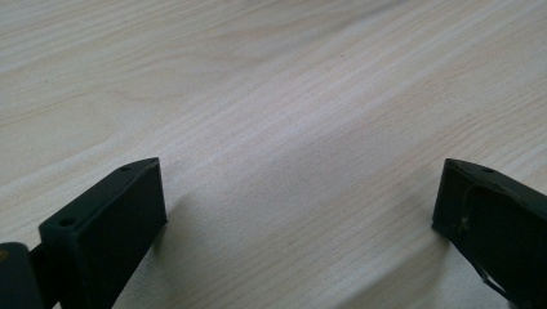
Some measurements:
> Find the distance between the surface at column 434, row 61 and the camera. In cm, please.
13.0 cm.
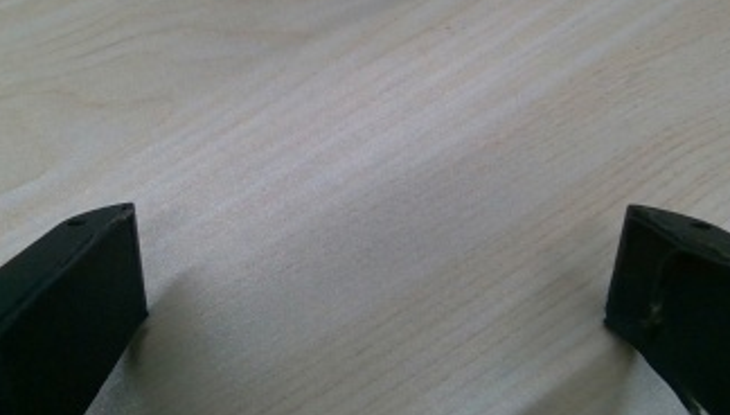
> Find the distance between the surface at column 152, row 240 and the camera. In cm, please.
10.5 cm.
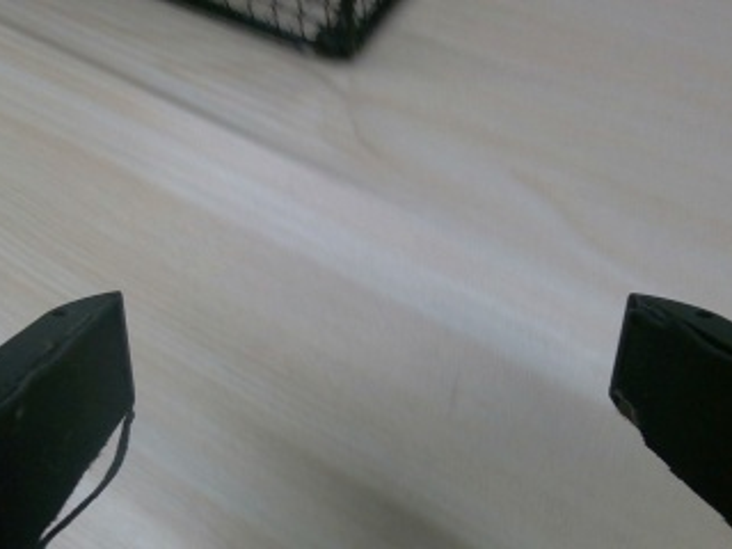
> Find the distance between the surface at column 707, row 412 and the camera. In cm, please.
7.2 cm.
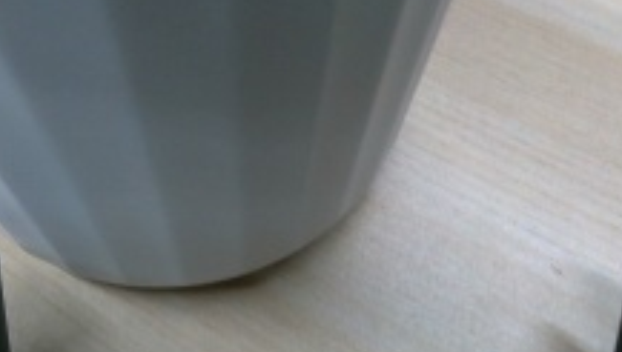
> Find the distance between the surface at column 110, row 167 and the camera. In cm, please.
6.5 cm.
